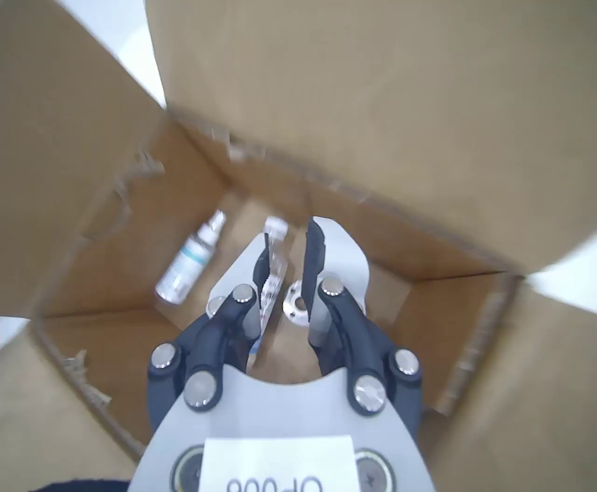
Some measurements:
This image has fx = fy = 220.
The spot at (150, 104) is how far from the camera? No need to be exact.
19 centimeters
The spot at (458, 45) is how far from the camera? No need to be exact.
8 centimeters
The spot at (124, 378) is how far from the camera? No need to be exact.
19 centimeters
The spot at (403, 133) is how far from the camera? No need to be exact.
11 centimeters
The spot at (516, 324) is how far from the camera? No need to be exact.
11 centimeters
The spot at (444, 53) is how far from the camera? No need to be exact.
8 centimeters
